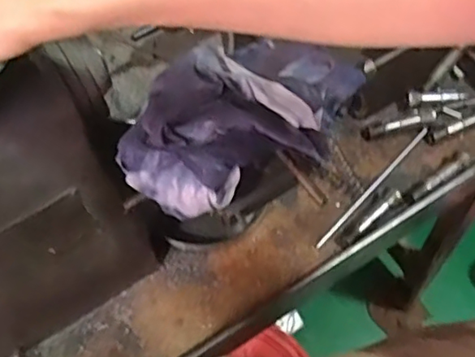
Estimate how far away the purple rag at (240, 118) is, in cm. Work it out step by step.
Opposite edges: (124, 178), (360, 69)
Real size ≈ 18.3 cm
Size in the image = √((360 - 124)² + (178 - 69)²) = 260 px
Focal length ≈ 570 px
Distance from the camera = focal length · real size / size in the image = 570 · 18.3 / 260 = 40.1 cm
